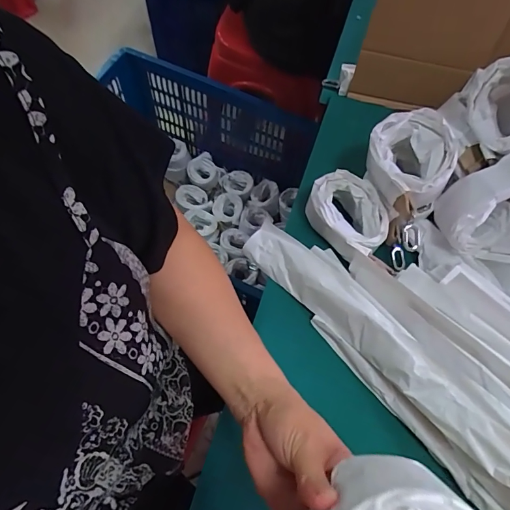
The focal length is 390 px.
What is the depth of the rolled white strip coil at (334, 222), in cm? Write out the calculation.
Edges: (316, 179), (380, 244)
Real size ≈ 11.0 cm
Apparent size = sqrt((380 - 316)^2 + (244 - 179)^2) = 91 px
Depth = focal length * real size / apparent size = 390 * 11.0 / 91 = 47.1 cm
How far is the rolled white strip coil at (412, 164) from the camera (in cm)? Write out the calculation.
Edges: (423, 108), (423, 217)
Real size ≈ 12.7 cm
Apparent size = 217 - 108 = 109 px
Depth = focal length * real size / apparent size = 390 * 12.7 / 109 = 45.4 cm
